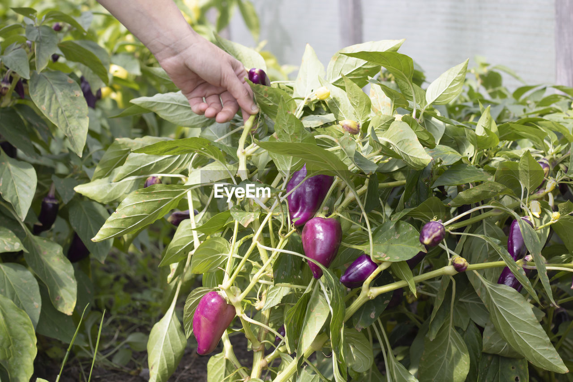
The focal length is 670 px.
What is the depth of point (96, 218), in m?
1.224
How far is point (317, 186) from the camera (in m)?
0.795
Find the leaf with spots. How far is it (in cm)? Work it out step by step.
Position in the image: (62, 105)
Opposite edges: (41, 73), (85, 144)
Span in the image = √((85 − 41)² + (144 − 73)²) = 84 px
Physical span ≈ 14.3 cm
Depth = focal length × physical span / span in the image = 670 × 14.3 / 84 = 114.1 cm
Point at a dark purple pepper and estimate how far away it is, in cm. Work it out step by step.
Position in the image: (306, 195)
Opposite edges: (294, 225), (316, 175)
Span in the image = √((316 − 294)² + (225 − 175)²) = 55 px
Physical span ≈ 6.5 cm
Depth = focal length × physical span / span in the image = 670 × 6.5 / 55 = 79.2 cm
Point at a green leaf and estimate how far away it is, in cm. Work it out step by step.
Position in the image: (518, 324)
Opposite edges: (474, 273), (559, 371)
Span in the image = √((559 − 474)² + (371 − 273)²) = 130 px
Physical span ≈ 15.6 cm
Depth = focal length × physical span / span in the image = 670 × 15.6 / 130 = 80.4 cm
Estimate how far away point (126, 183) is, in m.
1.025
